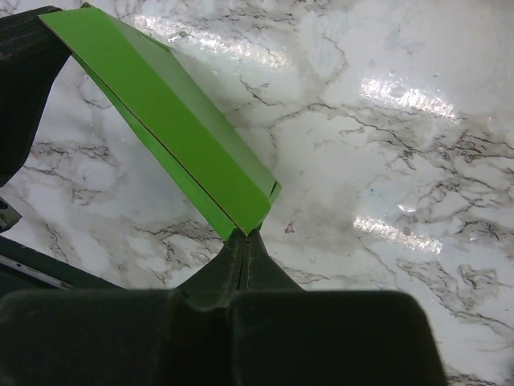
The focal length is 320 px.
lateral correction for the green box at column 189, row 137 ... left
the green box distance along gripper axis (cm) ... 2.7
